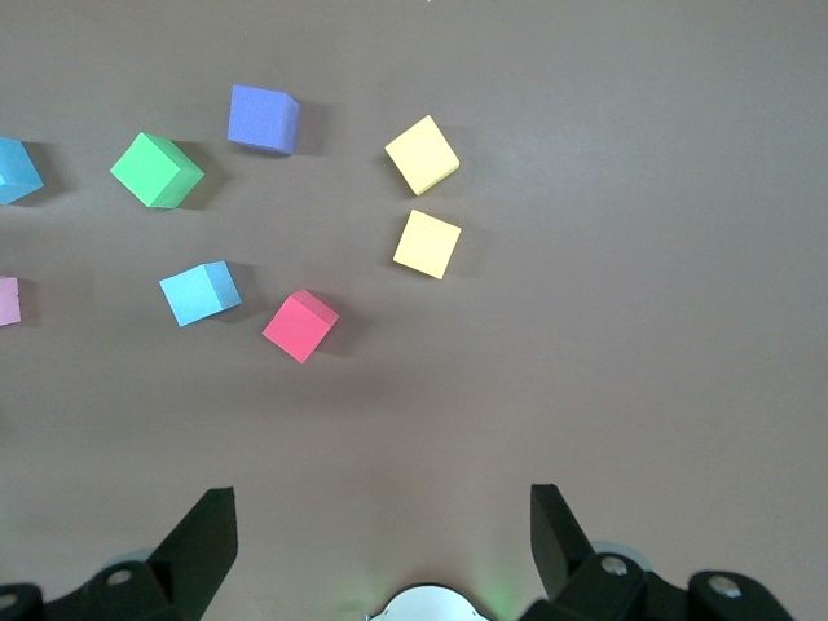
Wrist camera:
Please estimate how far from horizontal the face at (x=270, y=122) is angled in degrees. 0°
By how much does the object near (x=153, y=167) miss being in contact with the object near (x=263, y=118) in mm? 62 millimetres
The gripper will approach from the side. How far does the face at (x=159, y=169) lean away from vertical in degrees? 89°
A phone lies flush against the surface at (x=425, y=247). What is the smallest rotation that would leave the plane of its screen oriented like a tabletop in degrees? 2°
